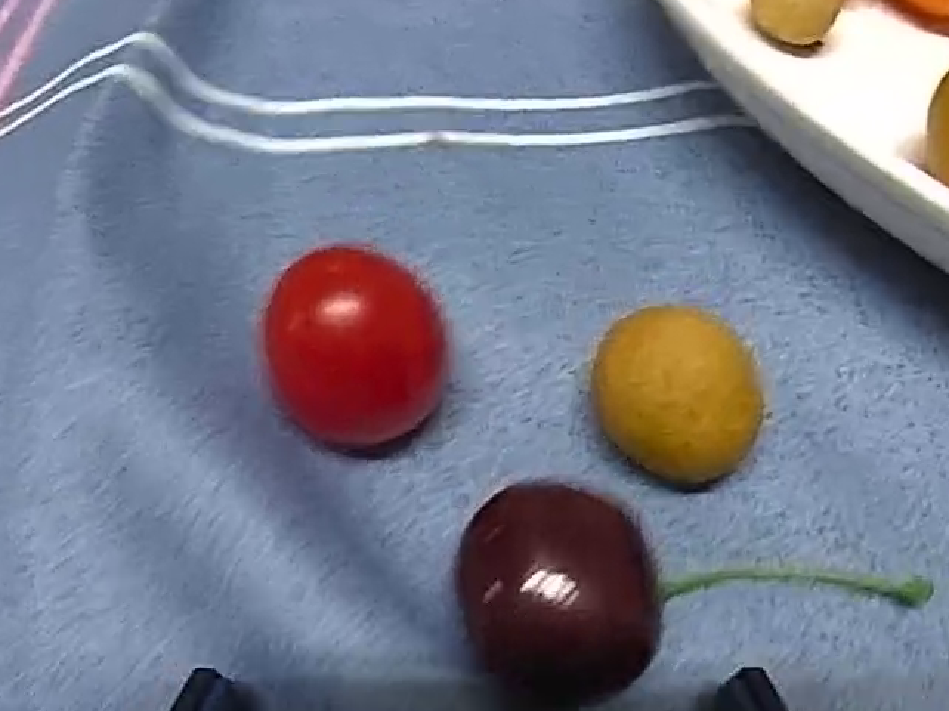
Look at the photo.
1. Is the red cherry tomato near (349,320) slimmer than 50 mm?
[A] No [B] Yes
B
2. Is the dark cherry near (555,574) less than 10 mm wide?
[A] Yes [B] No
B
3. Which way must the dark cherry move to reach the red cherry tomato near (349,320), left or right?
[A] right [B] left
B
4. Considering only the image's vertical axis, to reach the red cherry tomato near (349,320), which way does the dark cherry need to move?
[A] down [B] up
B
